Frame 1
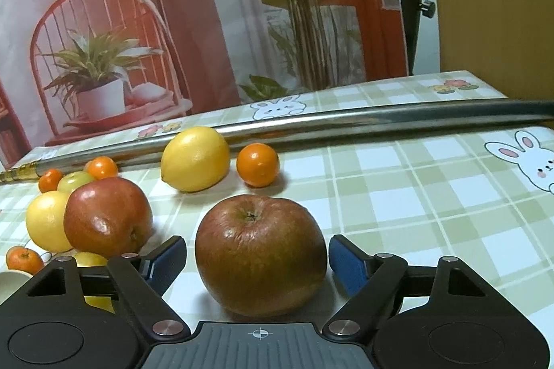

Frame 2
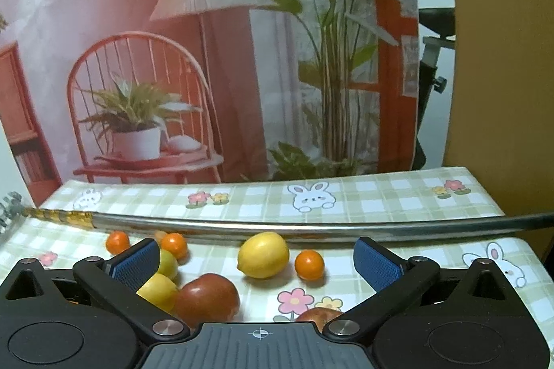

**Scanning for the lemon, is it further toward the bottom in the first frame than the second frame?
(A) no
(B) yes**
A

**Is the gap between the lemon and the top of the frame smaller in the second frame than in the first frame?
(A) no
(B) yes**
A

